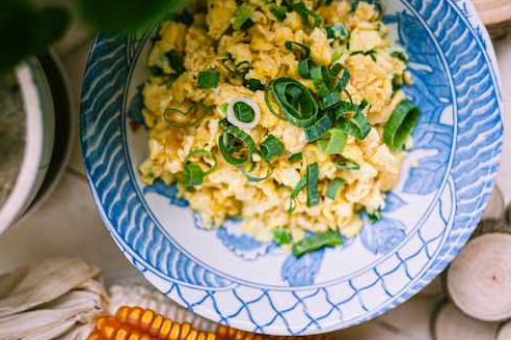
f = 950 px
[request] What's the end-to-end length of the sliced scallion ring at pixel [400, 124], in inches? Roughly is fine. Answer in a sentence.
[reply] The span of the sliced scallion ring at pixel [400, 124] along its longest direction is 1 in.
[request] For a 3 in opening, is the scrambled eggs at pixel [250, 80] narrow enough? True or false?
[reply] False
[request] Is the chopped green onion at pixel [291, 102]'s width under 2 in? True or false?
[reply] True
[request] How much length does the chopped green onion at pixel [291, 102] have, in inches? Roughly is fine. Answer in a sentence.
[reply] The span of the chopped green onion at pixel [291, 102] along its longest direction is 1 in.
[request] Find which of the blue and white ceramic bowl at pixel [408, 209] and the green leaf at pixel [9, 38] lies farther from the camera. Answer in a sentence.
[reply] Comparing the blue and white ceramic bowl at pixel [408, 209] with the green leaf at pixel [9, 38], the object at greater depth is the blue and white ceramic bowl.
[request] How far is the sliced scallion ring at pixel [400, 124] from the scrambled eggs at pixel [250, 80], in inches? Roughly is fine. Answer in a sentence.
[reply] The scrambled eggs at pixel [250, 80] lies at a distance from the sliced scallion ring at pixel [400, 124] of about 3 in.
